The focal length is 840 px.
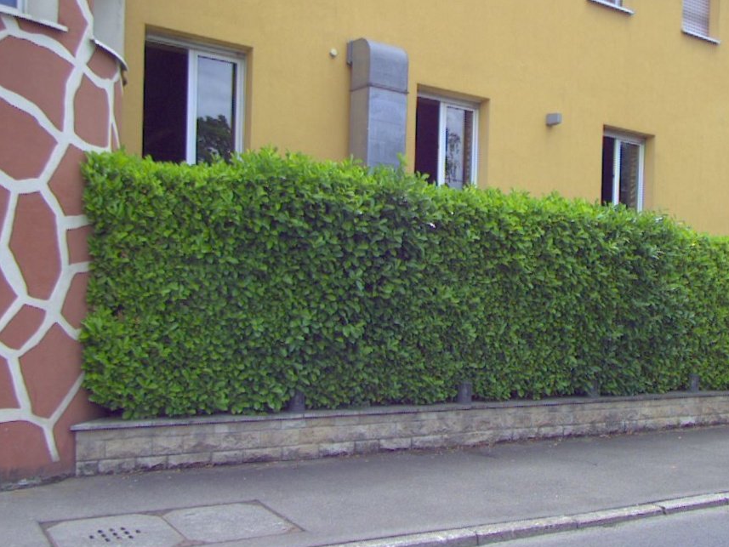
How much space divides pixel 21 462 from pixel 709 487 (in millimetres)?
5826

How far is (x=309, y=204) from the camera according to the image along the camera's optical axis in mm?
7843

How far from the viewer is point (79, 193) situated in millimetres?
6887

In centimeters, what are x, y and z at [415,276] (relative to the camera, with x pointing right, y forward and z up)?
(53, 858, -4)

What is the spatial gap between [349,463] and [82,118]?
369cm

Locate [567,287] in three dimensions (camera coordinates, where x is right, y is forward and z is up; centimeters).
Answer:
(233, 960, -16)

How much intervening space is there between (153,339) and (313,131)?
14.4 feet

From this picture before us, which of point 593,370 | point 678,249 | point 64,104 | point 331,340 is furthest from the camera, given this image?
point 678,249

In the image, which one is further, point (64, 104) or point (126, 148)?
point (126, 148)

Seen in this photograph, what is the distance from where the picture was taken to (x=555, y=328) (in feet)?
31.8

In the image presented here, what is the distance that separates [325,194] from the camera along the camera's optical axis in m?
7.86

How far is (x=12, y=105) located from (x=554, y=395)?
20.9 feet

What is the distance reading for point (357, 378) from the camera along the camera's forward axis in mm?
8339

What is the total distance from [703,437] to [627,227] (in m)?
2.57

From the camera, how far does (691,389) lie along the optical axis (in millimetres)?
11092

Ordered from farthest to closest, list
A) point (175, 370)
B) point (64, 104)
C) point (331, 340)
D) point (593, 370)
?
point (593, 370) > point (331, 340) > point (175, 370) > point (64, 104)

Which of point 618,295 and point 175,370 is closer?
point 175,370

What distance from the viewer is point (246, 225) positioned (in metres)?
7.57

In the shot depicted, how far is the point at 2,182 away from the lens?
6.33m

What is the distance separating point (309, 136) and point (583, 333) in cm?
412

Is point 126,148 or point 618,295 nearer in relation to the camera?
point 126,148

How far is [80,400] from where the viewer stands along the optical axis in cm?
702

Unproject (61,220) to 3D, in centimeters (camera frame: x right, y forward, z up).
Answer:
(-242, 674, 40)
